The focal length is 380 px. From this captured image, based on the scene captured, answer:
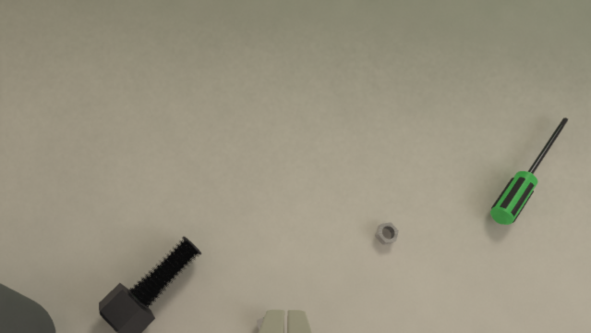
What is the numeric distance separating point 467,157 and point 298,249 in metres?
0.150

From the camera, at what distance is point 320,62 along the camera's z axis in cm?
31.0

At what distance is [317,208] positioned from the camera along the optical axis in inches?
10.25

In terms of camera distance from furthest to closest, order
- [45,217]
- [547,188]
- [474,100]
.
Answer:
[474,100] → [547,188] → [45,217]

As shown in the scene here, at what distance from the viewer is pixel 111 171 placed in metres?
0.252

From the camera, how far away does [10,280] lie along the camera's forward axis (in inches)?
8.62

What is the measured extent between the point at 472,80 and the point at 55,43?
33.2 cm

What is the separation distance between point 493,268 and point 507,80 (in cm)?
16.6

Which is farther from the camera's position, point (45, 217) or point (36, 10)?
point (36, 10)

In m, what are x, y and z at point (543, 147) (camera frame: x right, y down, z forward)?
(0.199, -0.015, 0.305)

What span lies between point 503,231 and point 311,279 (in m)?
0.144

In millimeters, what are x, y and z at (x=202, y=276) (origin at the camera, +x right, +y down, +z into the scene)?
(-57, 67, 234)

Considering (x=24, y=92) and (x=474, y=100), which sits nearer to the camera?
(x=24, y=92)

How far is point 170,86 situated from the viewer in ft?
0.928

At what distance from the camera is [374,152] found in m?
0.283

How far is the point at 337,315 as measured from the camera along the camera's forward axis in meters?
0.235

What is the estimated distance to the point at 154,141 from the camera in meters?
0.264

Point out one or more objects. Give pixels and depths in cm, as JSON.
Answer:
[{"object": "bolt", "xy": [136, 301], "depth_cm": 20.5}, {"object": "nut", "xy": [391, 230], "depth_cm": 25.7}, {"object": "screwdriver", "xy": [521, 187], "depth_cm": 27.0}]
